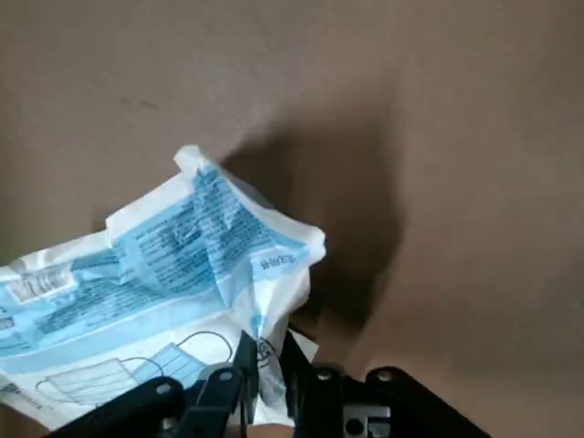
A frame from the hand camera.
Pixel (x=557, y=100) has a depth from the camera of 9.4 cm.
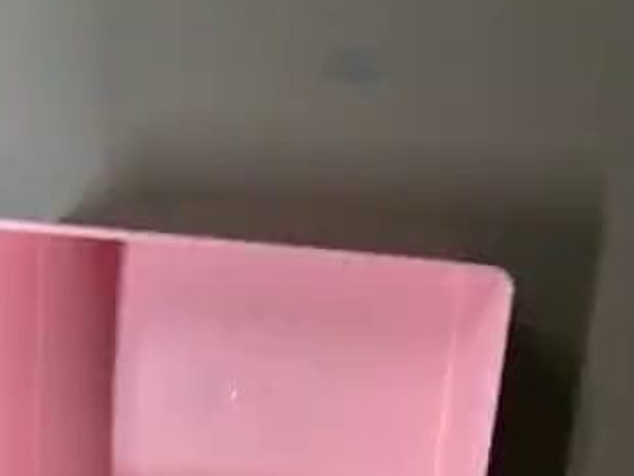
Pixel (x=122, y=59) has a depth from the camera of 54.7 cm.
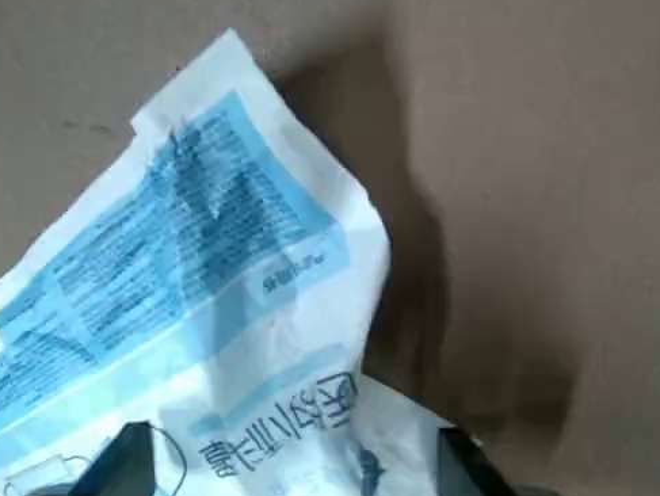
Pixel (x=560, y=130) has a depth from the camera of 10.8 cm.
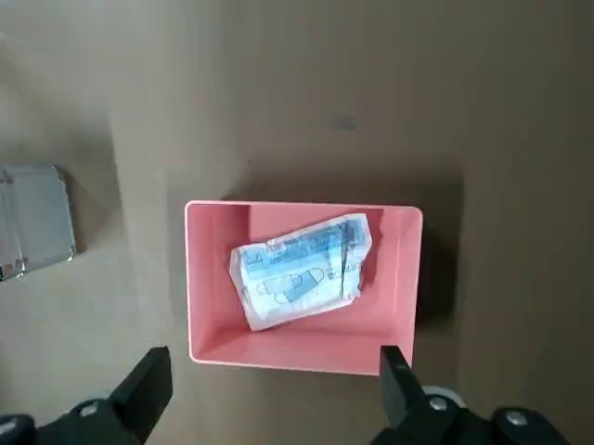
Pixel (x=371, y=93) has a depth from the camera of 54.5 cm.
